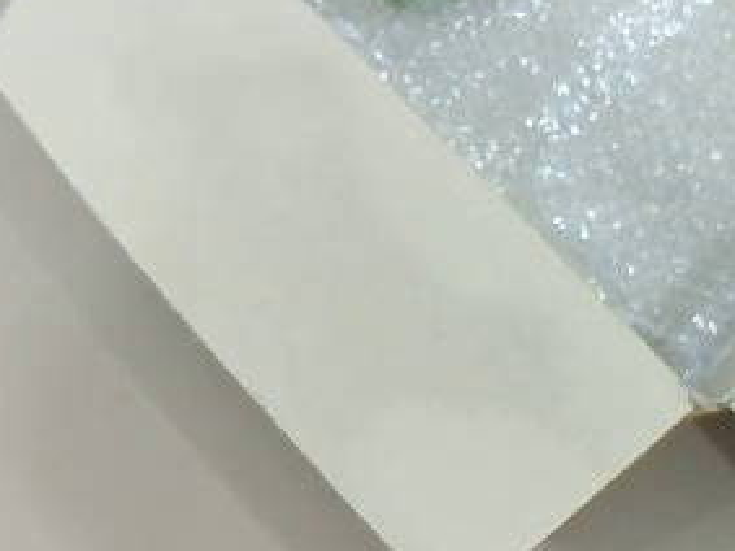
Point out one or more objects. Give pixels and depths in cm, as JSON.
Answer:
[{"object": "open cardboard box", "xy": [307, 276], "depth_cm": 36.1}]

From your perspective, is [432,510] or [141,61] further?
[141,61]

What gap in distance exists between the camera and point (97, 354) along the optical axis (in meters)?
0.439

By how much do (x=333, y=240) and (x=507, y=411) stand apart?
91 mm

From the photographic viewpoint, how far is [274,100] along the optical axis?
36.1 cm

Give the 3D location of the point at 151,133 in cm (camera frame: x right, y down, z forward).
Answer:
(-9.1, -5.9, 38.6)

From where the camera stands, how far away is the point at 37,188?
1.509 ft

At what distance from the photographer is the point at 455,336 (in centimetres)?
33.8

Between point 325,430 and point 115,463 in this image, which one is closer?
point 325,430

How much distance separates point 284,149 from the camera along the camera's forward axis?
1.183 feet

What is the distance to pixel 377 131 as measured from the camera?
1.129 ft

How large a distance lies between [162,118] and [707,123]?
0.246 meters

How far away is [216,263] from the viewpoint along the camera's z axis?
0.378 metres

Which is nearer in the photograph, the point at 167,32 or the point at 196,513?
the point at 167,32

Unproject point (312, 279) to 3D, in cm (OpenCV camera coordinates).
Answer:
(-2.1, 0.1, 36.0)

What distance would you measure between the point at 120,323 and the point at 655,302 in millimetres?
248

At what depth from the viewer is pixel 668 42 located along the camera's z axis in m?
0.427

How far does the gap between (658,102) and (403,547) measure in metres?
0.233
